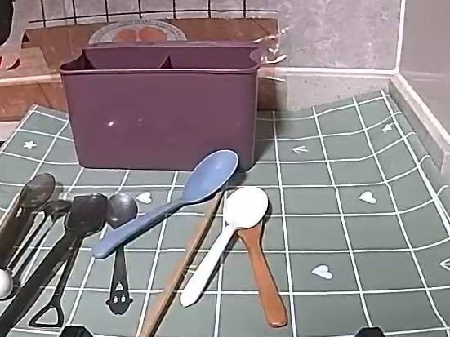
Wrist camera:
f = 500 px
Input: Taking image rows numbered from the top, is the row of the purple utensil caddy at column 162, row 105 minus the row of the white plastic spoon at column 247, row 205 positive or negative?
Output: negative
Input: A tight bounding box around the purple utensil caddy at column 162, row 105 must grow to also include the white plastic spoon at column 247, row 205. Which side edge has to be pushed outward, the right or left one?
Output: right
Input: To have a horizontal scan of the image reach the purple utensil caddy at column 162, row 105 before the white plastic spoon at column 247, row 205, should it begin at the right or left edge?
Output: left
